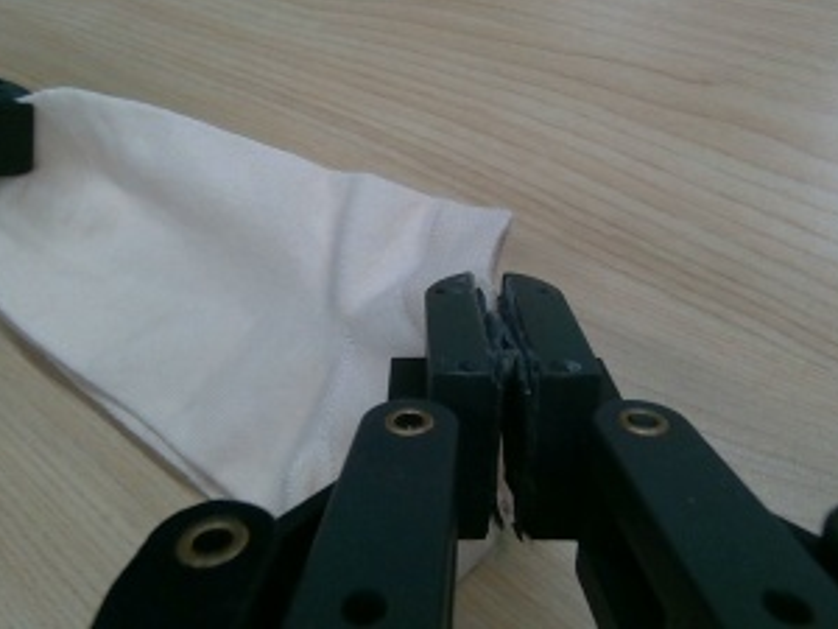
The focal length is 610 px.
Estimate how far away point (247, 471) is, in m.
0.133
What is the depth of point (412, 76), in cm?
22.4
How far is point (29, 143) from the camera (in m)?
0.183
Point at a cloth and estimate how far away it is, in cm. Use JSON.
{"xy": [208, 269], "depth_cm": 17.5}
